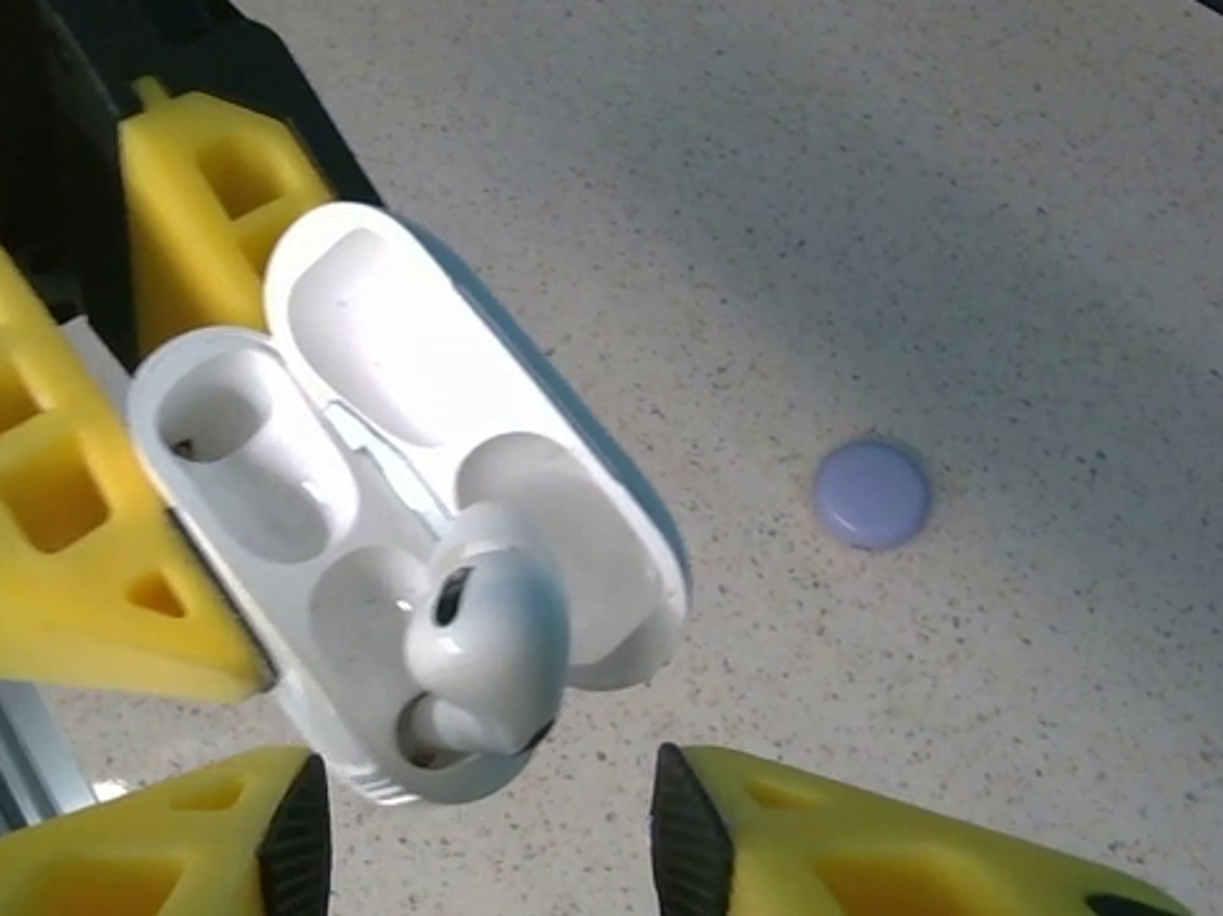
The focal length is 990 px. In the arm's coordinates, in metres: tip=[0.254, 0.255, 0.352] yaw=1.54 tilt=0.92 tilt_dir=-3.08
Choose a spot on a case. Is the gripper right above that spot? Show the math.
Case: at (298, 478)
Going straight down, the gripper lands at: (489, 793)
Gap right in the image ~ -0.021 m
Gap up in the image ~ 0.034 m
Image right, in the arm's axes = (cos(yaw), sin(yaw)) = (cos(1.54), sin(1.54)) = (0.031, 1.000)
Image up, in the arm's axes = (-sin(yaw), cos(yaw)) = (-1.000, 0.031)
Move = gap right * image right + gap up * image up = -0.021 * (0.031, 1.000) + 0.034 * (-1.000, 0.031) = (-0.035, -0.020) m
New position = tip + move = (0.254, 0.255) + (-0.035, -0.020) = (0.219, 0.235) m
Length of the move = sqrt((-0.035)**2 + (-0.020)**2) = 0.040 m
Lined up (within 0.02 m)? 0.040 >= 0.02, so no
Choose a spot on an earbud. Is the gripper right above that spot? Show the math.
Earbud: at (495, 657)
Going straight down, the gripper lands at: (489, 793)
Gap right in the image ~ 0.003 m
Gap up in the image ~ 0.009 m
Image right, in the arm's axes = (cos(yaw), sin(yaw)) = (cos(1.54), sin(1.54)) = (0.031, 1.000)
Image up, in the arm's axes = (-sin(yaw), cos(yaw)) = (-1.000, 0.031)
Move = gap right * image right + gap up * image up = 0.003 * (0.031, 1.000) + 0.009 * (-1.000, 0.031) = (-0.009, 0.003) m
New position = tip + move = (0.254, 0.255) + (-0.009, 0.003) = (0.245, 0.258) m
Length of the move = sqrt((-0.009)**2 + 0.003**2) = 0.009 m
Lined up (within 0.02 m)? 0.009 < 0.02, so yes
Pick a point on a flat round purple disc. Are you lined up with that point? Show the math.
Flat round purple disc: at (873, 495)
Going straight down, the gripper lands at: (489, 793)
Gap right in the image ~ 0.130 m
Gap up in the image ~ 0.152 m
Image right, in the arm's axes = (cos(yaw), sin(yaw)) = (cos(1.54), sin(1.54)) = (0.031, 1.000)
Image up, in the arm's axes = (-sin(yaw), cos(yaw)) = (-1.000, 0.031)
Move = gap right * image right + gap up * image up = 0.130 * (0.031, 1.000) + 0.152 * (-1.000, 0.031) = (-0.148, 0.135) m
New position = tip + move = (0.254, 0.255) + (-0.148, 0.135) = (0.106, 0.390) m
Length of the move = sqrt((-0.148)**2 + 0.135**2) = 0.200 m
Lined up (within 0.02 m)? 0.200 >= 0.02, so no
